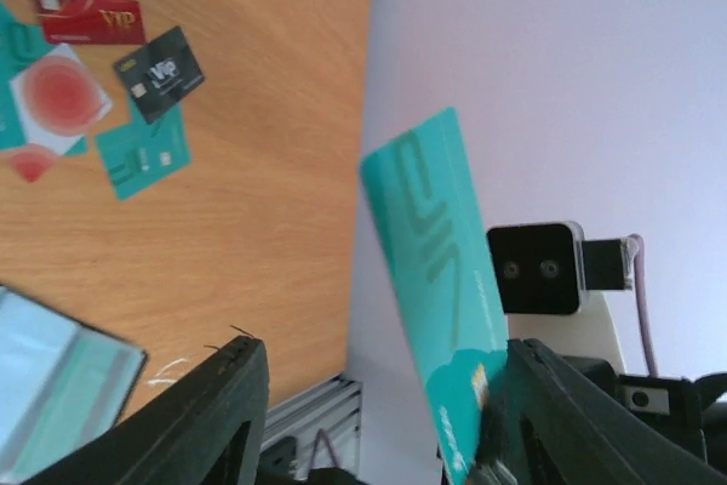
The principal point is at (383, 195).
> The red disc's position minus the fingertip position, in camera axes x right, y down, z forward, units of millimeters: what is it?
(-222, -102, 226)
